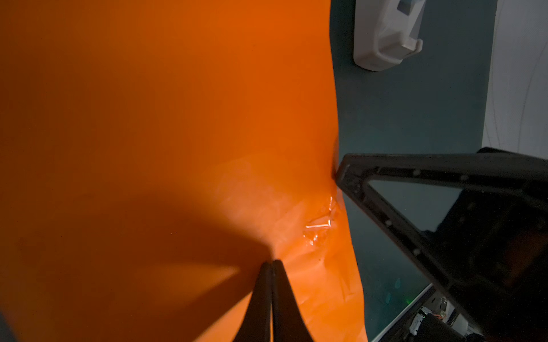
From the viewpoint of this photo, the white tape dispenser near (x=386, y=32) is 0.171 m away.
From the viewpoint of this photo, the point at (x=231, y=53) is 0.066 m away.
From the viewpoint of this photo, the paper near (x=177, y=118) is 0.062 m away.
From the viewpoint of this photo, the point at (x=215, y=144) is 0.072 m away.
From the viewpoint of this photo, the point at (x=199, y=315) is 0.081 m away.
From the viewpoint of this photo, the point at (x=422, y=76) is 0.255 m away.
